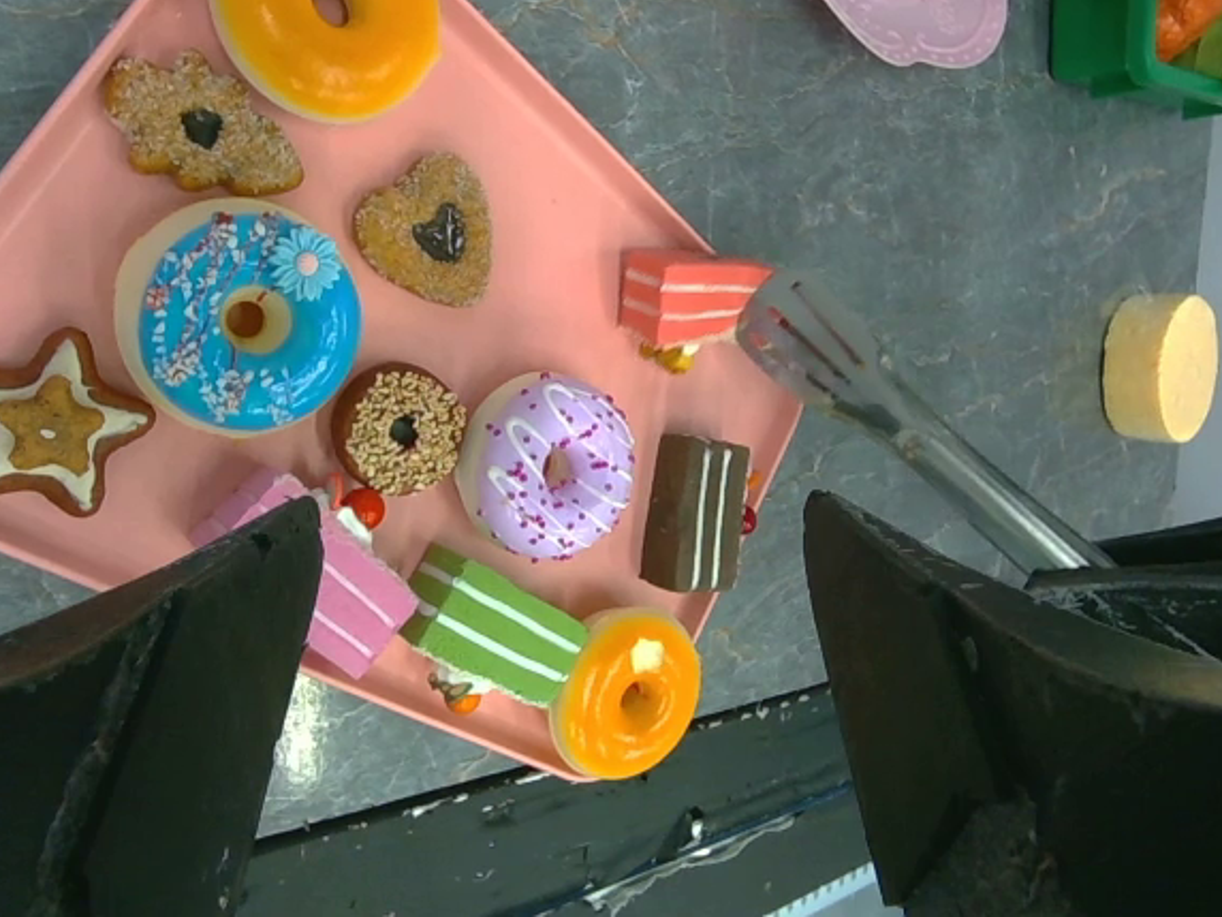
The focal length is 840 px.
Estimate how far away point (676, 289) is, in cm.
32.7
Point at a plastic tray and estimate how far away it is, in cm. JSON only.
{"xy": [28, 266], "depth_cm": 22.9}
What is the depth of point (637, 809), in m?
0.379
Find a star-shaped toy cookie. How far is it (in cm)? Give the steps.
Location: (48, 424)
Edge pixels: (41, 347), (55, 503)
Size in the image = √((55 − 41)² + (503 − 347)²) = 157 px
Real size ≈ 4.3 cm
Distance from the camera = focal length × real size ÷ size in the image = 840 × 4.3 ÷ 157 = 23.0 cm
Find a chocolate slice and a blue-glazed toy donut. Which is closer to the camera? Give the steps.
Chocolate slice: pixel (693, 533), depth ≈ 34.9 cm
Blue-glazed toy donut: pixel (238, 298), depth ≈ 24.3 cm
Compare the depths: 24.3 < 34.9
Closer to the camera: blue-glazed toy donut
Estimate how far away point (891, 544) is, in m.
0.112
